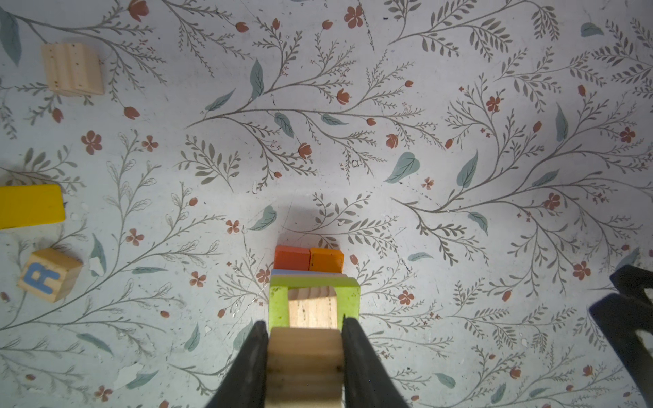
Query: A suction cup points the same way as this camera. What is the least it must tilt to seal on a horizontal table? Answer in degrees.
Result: 11
